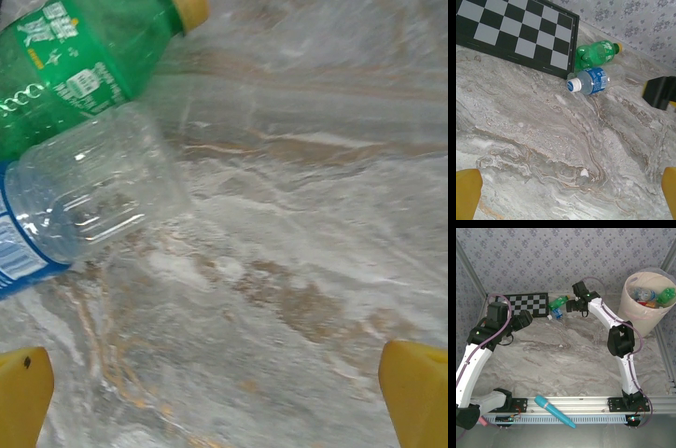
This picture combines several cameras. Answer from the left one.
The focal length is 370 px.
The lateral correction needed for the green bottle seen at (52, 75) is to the left.
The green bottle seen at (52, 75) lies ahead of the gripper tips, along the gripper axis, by 4.7 inches.
